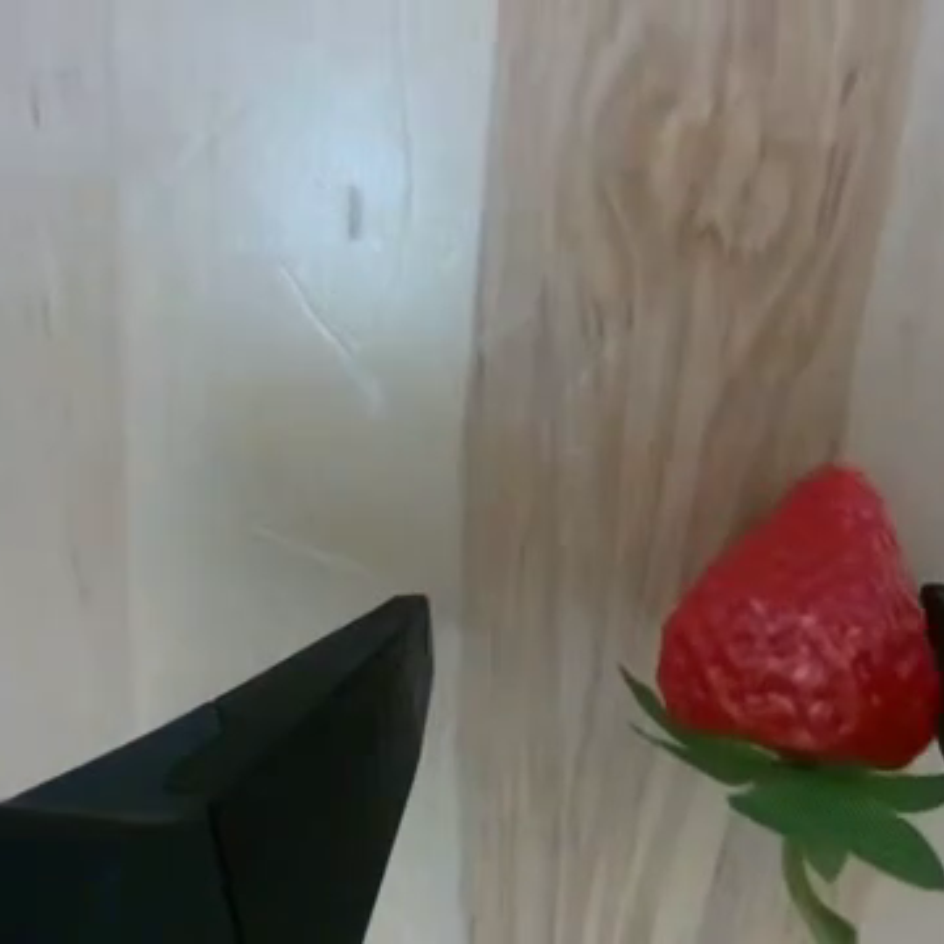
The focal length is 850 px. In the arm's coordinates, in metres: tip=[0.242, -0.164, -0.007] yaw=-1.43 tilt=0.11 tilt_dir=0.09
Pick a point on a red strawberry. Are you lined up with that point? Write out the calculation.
Red strawberry: pixel (798, 630)
Spot straight below the gripper: (669, 629)
Offset right in the image ≈ 0.011 m
Offset up in the image ≈ 0.008 m
Image right, in the arm's axes = (cos(yaw), sin(yaw)) = (cos(-1.43), sin(-1.43)) = (0.140, -0.990)
Image up, in the arm's axes = (-sin(yaw), cos(yaw)) = (0.990, 0.140)
Move = offset right × image right + offset up × image up = 0.011 × (0.140, -0.990) + 0.008 × (0.990, 0.140) = (0.009, -0.010) m
Target = tip + move = (0.242, -0.164) + (0.009, -0.010) = (0.251, -0.174) m
Distance to move = √(0.009² + (-0.010)²) = 0.013 m
Lined up (within 0.02 m)? 0.013 < 0.02, so yes
